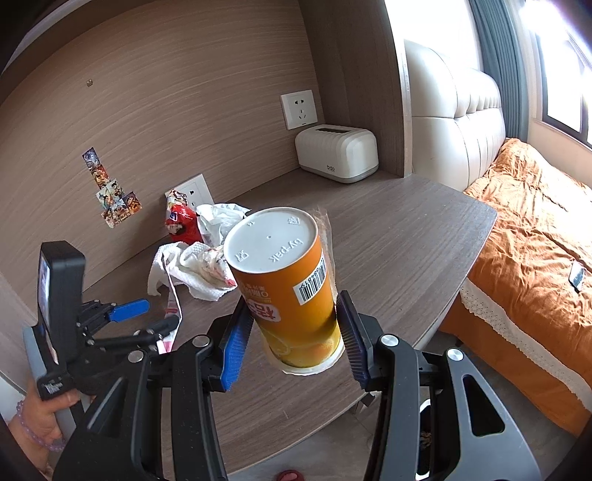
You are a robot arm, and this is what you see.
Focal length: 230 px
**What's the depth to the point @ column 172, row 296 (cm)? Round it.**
I'd say 27 cm.

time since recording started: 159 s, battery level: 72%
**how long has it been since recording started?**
it's been 159 s since recording started.

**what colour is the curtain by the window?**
the curtain is a greyish blue-teal.

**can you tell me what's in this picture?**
a black gripper with blue pads is around an orange cup-shaped container above a wood-grain desk, with a toaster-like white appliance, some crumpled packaging and an orange-covered bed nearby.

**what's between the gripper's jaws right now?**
it has an orange cup-shaped container with a white lid between its jaws.

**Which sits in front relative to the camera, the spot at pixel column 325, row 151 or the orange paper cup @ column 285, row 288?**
It's the orange paper cup @ column 285, row 288.

